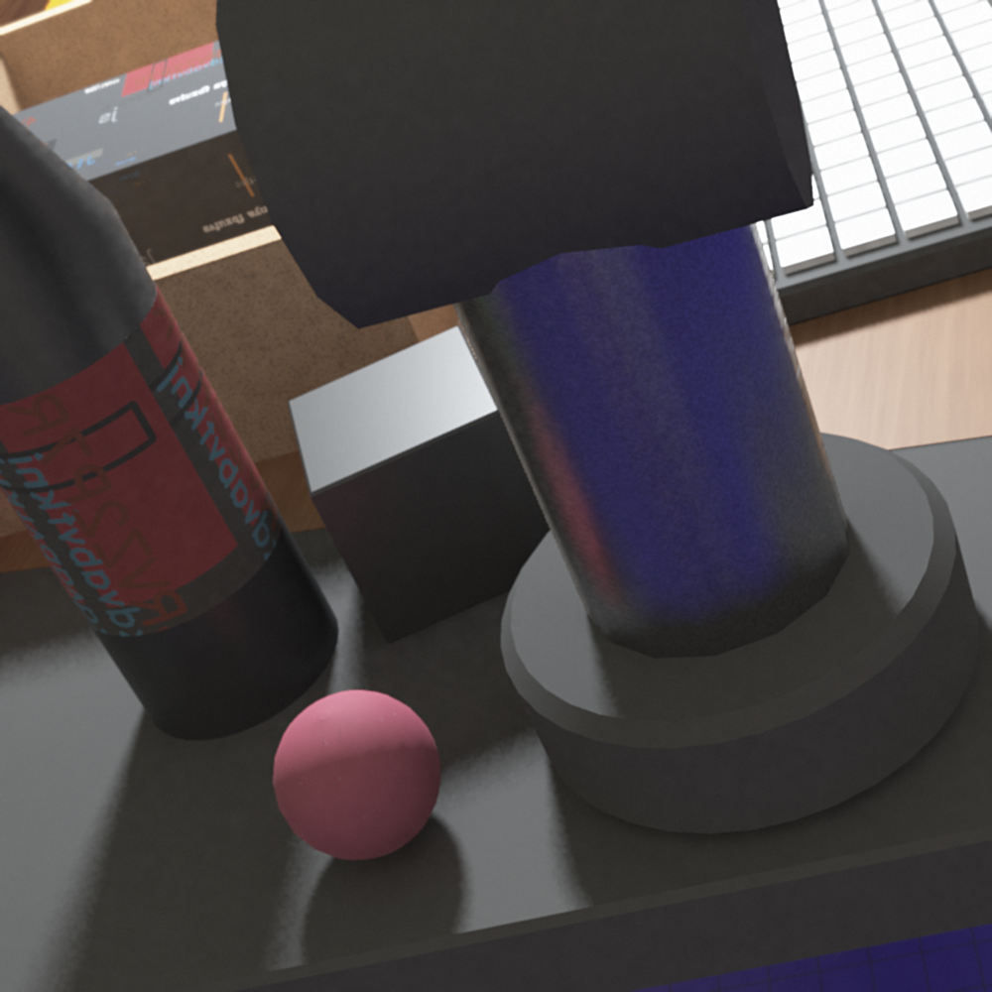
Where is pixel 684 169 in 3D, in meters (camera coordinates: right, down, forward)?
(0.032, -0.056, 0.287)

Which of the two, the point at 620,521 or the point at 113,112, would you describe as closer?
the point at 620,521

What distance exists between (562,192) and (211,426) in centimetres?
16.6

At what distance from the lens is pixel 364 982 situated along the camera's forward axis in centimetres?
38.2

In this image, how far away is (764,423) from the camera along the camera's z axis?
13.32 inches

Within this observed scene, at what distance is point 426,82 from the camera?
283 mm

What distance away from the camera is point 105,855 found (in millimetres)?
438

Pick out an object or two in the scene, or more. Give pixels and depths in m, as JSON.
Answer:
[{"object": "cube", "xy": [419, 483], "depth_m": 0.442}]

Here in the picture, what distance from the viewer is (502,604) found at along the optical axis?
463 millimetres

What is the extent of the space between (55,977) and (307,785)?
8.7cm

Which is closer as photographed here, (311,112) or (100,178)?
(311,112)

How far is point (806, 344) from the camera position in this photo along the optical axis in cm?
51.1

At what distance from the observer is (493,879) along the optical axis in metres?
0.38

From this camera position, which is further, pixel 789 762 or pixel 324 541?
pixel 324 541

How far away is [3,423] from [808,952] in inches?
8.78

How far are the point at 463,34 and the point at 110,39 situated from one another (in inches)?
25.33

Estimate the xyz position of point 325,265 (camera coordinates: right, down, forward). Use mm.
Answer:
(-31, -42, 306)

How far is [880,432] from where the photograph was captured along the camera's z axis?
0.46 metres
